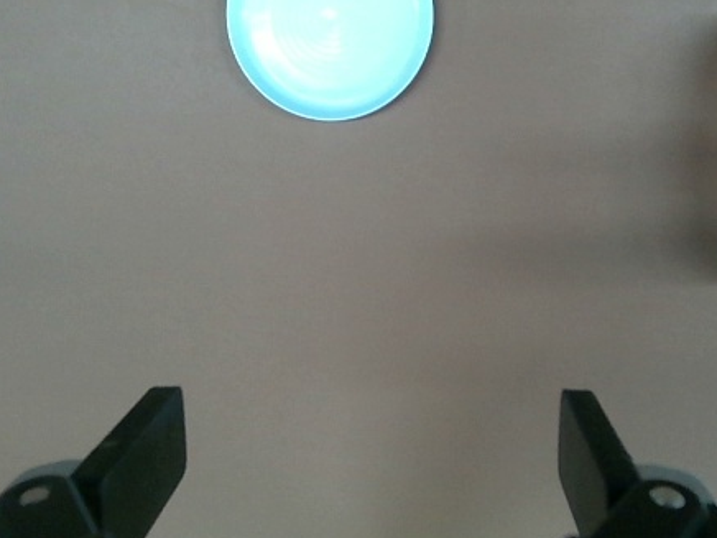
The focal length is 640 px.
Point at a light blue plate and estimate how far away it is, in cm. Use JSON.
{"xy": [331, 17], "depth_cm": 58.5}
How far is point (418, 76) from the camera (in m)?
0.597
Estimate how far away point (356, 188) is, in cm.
61.2
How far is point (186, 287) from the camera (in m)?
0.627
